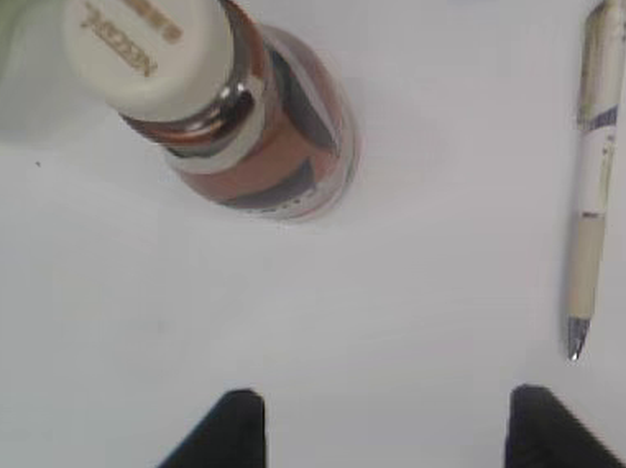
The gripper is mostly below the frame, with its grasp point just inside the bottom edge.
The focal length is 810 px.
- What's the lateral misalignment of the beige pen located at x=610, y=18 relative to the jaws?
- The lateral offset of the beige pen located at x=610, y=18 from the gripper fingertips is 9 centimetres to the right.
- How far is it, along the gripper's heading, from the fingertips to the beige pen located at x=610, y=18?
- The beige pen located at x=610, y=18 lies ahead of the gripper tips, along the gripper axis, by 21 centimetres.
